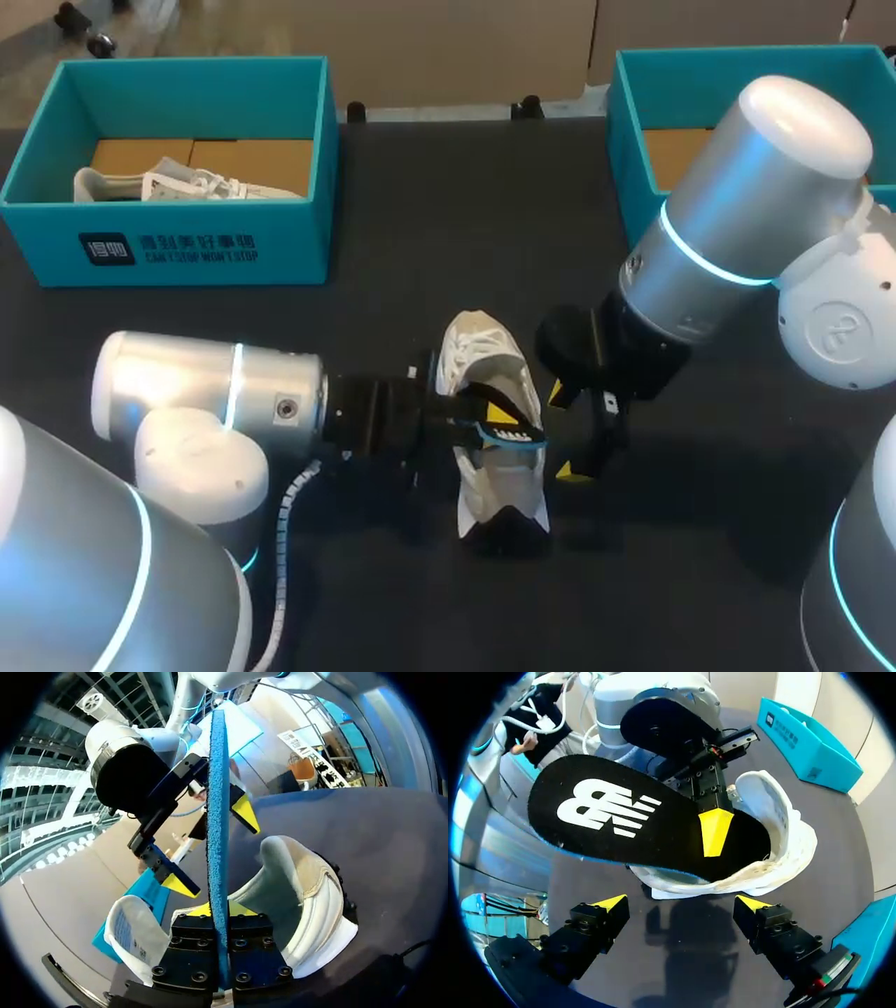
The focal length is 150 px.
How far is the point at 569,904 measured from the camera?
21.6 cm

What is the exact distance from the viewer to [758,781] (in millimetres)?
100

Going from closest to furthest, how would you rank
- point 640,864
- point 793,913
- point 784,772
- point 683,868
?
point 640,864, point 683,868, point 793,913, point 784,772

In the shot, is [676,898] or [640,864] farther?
[676,898]

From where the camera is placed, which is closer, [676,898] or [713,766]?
[713,766]

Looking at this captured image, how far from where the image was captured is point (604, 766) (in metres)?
0.067

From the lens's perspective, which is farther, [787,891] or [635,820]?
[787,891]

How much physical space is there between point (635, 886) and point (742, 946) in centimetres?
19.8

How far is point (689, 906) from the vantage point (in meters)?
0.205

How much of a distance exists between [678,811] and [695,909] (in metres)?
0.158

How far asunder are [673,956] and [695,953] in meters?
0.032

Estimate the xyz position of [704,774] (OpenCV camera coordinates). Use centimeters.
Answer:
(2.0, -6.2, 11.9)

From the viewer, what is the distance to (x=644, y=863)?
0.260 ft

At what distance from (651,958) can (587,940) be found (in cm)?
18.9

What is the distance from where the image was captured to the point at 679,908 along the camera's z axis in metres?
0.205

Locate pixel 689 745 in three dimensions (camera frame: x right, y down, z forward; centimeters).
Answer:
(0.7, -9.4, 11.6)

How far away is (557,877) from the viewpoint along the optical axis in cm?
23.9

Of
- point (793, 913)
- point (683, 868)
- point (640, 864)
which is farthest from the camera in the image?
point (793, 913)

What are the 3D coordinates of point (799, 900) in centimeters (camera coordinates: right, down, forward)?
(20.8, 9.9, 18.4)

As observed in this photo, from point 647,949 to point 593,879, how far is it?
15.6cm

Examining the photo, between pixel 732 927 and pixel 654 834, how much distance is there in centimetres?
18.9

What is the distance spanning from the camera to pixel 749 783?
11.0 centimetres

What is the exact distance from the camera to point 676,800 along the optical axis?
0.333 feet
